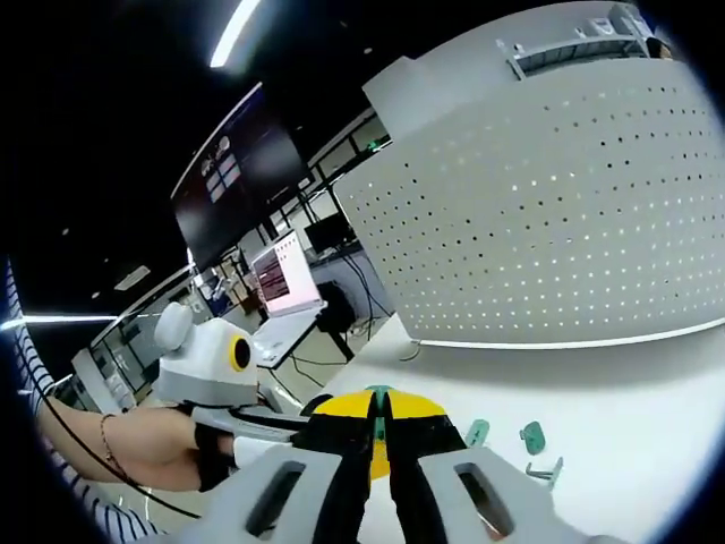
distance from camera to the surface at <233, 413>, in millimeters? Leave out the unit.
123

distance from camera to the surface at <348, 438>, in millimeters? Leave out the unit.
65

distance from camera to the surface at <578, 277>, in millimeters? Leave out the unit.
229

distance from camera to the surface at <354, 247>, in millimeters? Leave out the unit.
2563

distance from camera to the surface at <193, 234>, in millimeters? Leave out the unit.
667

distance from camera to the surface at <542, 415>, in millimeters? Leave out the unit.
217

